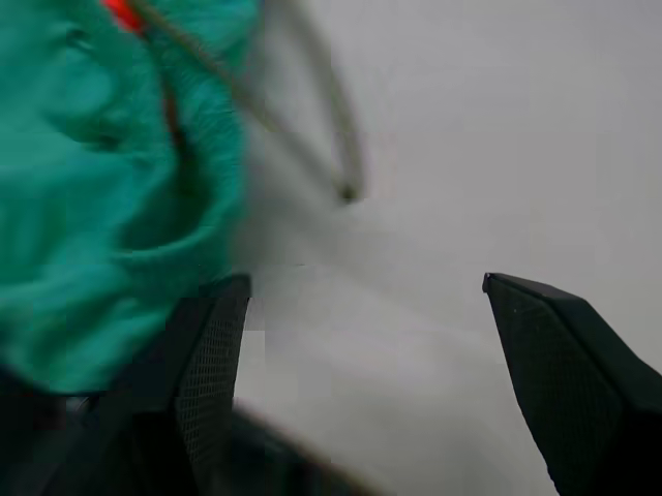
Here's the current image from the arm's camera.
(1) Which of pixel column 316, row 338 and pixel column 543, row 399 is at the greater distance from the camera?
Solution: pixel column 316, row 338
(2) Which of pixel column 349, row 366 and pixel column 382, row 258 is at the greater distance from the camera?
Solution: pixel column 382, row 258
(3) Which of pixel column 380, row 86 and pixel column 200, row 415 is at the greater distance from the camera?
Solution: pixel column 380, row 86
